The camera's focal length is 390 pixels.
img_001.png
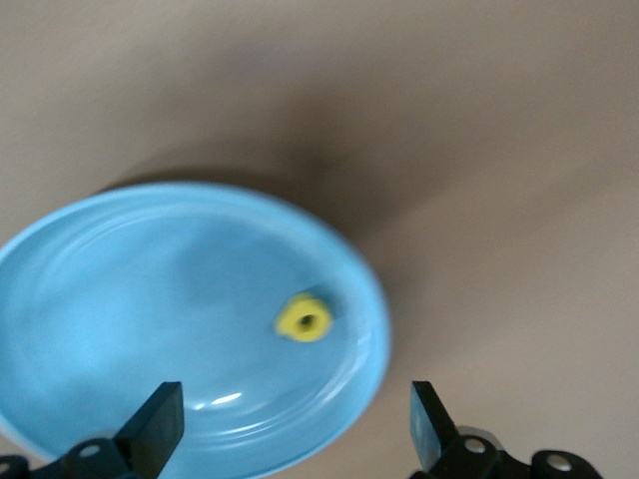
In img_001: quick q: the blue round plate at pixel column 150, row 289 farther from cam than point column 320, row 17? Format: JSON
{"estimate": true}

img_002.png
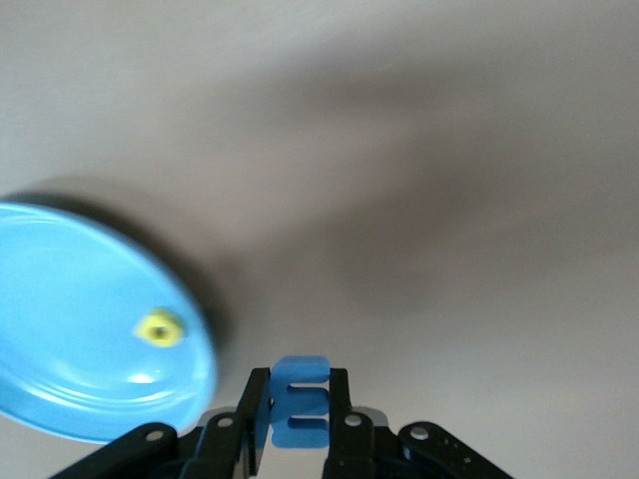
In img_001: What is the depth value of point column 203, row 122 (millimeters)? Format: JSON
{"estimate_mm": 165}

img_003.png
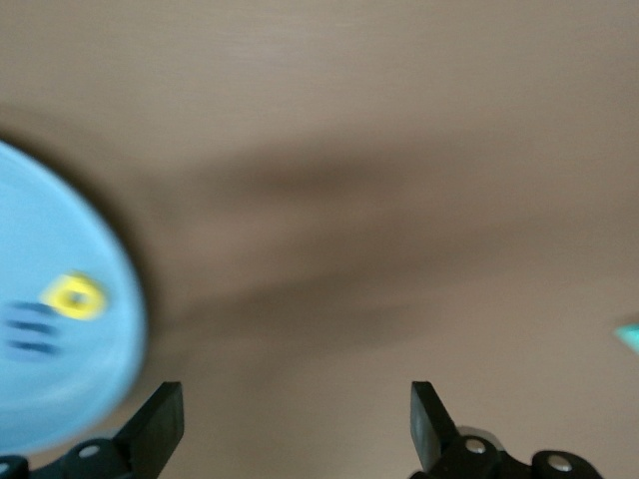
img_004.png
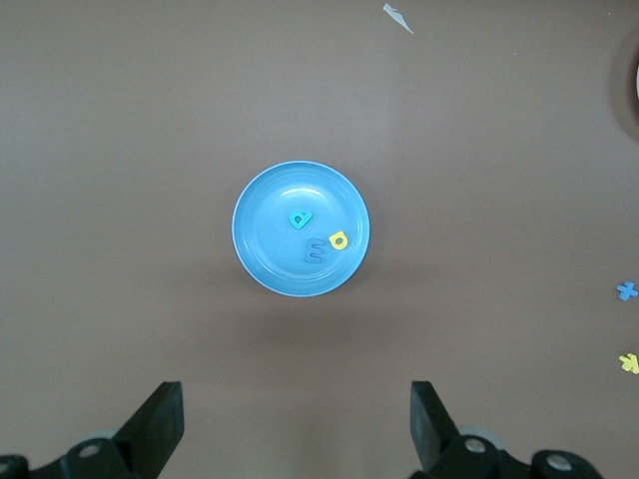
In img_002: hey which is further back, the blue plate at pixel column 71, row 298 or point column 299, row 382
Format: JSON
{"estimate": "blue plate at pixel column 71, row 298"}

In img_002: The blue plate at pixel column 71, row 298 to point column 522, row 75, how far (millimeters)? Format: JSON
{"estimate_mm": 290}

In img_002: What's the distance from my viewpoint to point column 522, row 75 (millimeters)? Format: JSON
{"estimate_mm": 172}

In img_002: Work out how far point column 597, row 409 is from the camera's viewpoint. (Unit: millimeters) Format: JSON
{"estimate_mm": 264}

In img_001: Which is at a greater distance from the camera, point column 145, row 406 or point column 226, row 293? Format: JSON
{"estimate": "point column 226, row 293"}

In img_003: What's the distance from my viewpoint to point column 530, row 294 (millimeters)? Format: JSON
{"estimate_mm": 253}

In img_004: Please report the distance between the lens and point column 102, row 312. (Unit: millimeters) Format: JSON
{"estimate_mm": 601}

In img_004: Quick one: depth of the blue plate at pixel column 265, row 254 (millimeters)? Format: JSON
{"estimate_mm": 580}

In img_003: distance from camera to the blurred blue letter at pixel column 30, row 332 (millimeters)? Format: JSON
{"estimate_mm": 225}

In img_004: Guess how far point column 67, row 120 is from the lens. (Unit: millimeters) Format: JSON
{"estimate_mm": 555}

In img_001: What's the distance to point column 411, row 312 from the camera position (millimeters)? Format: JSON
{"estimate_mm": 232}

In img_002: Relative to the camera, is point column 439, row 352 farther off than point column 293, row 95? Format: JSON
{"estimate": true}

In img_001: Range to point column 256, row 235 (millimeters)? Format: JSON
{"estimate_mm": 184}

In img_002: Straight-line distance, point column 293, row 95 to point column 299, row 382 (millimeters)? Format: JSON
{"estimate_mm": 130}

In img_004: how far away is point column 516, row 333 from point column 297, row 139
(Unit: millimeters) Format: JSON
{"estimate_mm": 456}

